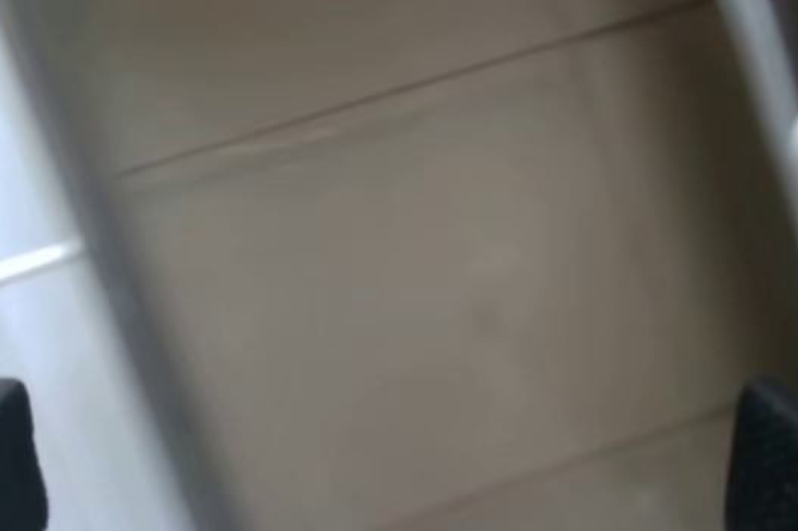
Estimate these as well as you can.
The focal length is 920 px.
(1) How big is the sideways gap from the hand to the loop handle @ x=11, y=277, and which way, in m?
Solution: Left by 0.098m.
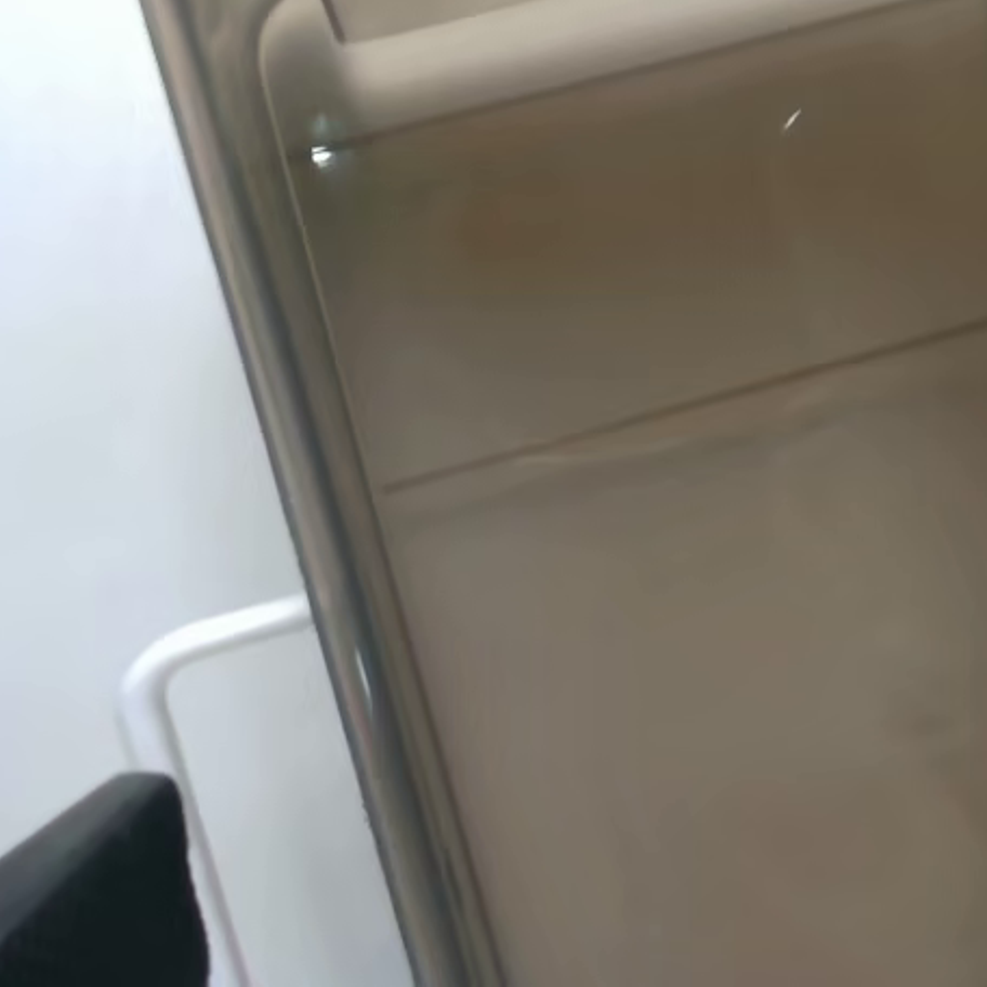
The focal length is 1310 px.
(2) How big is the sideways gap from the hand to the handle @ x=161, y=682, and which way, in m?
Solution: Left by 0.093m.
